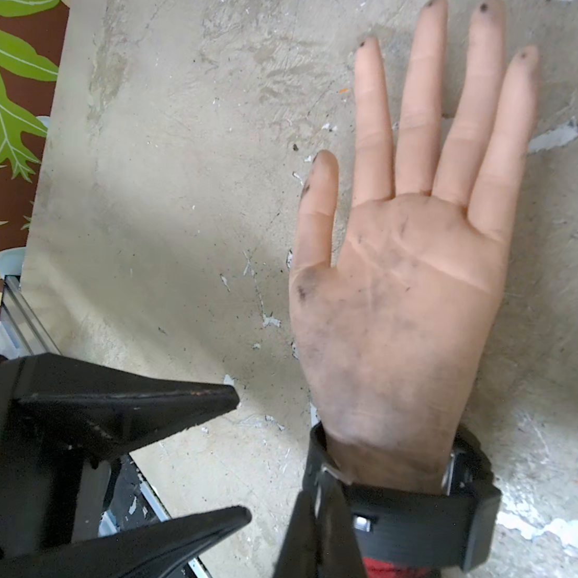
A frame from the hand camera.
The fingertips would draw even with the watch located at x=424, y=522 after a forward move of 1.3 centimeters.
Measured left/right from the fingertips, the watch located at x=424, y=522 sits 3.6 centimeters to the right.
